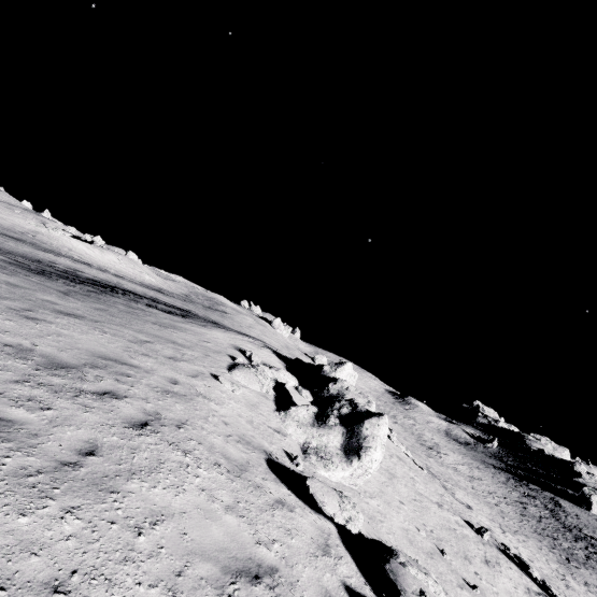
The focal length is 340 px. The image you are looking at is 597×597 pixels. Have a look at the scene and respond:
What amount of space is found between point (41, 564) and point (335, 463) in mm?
8891

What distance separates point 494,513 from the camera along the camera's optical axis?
34.9m

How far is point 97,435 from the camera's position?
5.51 metres

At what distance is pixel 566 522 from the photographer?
47860 millimetres

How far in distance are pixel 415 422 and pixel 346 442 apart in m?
72.0

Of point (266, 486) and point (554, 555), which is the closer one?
point (266, 486)

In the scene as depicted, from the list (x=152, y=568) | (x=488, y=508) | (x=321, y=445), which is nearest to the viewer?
(x=152, y=568)

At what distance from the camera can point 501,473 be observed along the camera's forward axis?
61741 millimetres

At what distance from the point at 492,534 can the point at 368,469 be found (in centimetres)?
1651

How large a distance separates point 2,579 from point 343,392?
1432 centimetres

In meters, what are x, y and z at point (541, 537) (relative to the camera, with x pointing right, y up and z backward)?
(25.95, -25.50, -36.47)

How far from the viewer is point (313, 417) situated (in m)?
12.6

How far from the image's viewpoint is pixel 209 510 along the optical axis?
536 cm

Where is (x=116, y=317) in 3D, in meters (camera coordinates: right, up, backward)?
(-6.54, -0.71, -12.62)

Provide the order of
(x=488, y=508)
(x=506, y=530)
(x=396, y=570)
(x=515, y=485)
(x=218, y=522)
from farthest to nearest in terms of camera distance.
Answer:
(x=515, y=485) → (x=488, y=508) → (x=506, y=530) → (x=396, y=570) → (x=218, y=522)

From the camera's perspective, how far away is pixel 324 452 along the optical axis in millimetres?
11273

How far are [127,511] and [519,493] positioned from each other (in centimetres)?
6706

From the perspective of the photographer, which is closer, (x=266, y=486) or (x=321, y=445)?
(x=266, y=486)

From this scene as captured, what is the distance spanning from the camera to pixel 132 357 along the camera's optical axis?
31.0ft

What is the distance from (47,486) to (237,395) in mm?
7206

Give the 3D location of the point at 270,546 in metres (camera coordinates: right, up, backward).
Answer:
(-0.43, -3.90, -5.49)

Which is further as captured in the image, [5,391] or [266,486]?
[266,486]

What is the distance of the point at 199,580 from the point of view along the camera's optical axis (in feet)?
13.5
